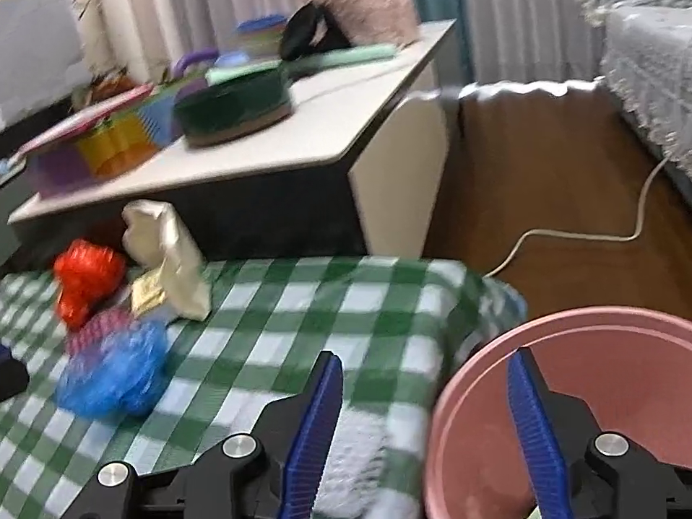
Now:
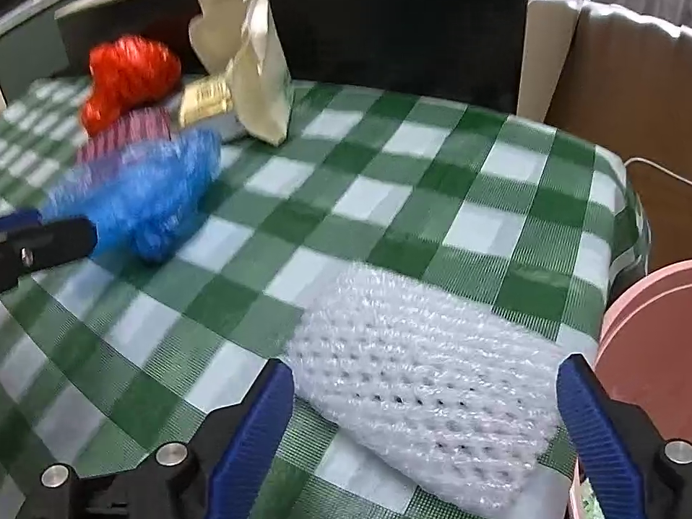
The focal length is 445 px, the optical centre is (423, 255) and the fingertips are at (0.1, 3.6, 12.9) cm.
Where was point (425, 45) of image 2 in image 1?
[291, 220]
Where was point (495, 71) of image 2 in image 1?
[347, 224]
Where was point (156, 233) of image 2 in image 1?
[138, 397]
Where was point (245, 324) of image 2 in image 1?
[204, 443]
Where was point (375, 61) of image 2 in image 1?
[263, 233]
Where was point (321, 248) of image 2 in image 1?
[243, 387]
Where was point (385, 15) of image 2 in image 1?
[260, 196]
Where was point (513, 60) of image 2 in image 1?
[354, 216]
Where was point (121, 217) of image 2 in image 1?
[112, 390]
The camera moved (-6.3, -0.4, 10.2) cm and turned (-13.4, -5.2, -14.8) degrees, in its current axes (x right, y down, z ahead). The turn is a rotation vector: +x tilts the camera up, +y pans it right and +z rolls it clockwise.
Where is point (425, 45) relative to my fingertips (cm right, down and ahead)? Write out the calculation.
Match in image 1: (291, 220)
Lens distortion: too large to triangulate
Depth ≈ 26.8 cm
Right of the camera ≈ 0.1 cm
Down from the camera ≈ -13.8 cm
Offset = (right, down, depth) − fingertips = (0.1, -13.8, 26.8) − (0.1, 3.6, 12.9) = (0.0, -17.4, 13.9) cm
Between the fingers? no
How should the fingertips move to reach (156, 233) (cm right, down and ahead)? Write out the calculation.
Match in image 1: (138, 397)
Lens distortion: too large to triangulate
Depth ≈ 18.6 cm
Right of the camera ≈ -12.9 cm
Down from the camera ≈ -1.1 cm
Offset = (right, down, depth) − fingertips = (-12.9, -1.1, 18.6) − (0.1, 3.6, 12.9) = (-13.0, -4.7, 5.7) cm
Between the fingers? no
